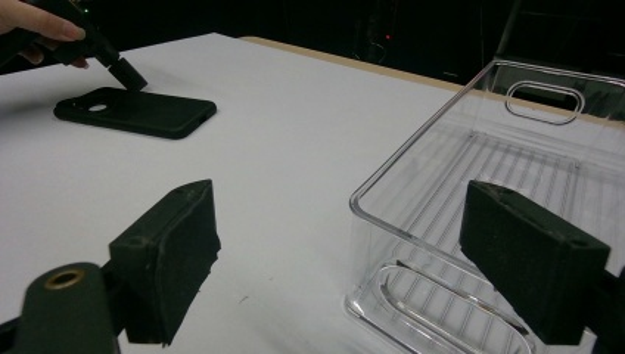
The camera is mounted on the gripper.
the surface at (360, 279) camera distance: 15.4 centimeters.
shallower of the case seen at (136, 112) and the surface at (584, 99): The surface at (584, 99).
the surface at (366, 28) depth value: 188.4 centimeters.
the surface at (325, 98) depth (from camera): 40.2 centimeters.
the surface at (277, 62) distance from lens: 51.5 centimeters.
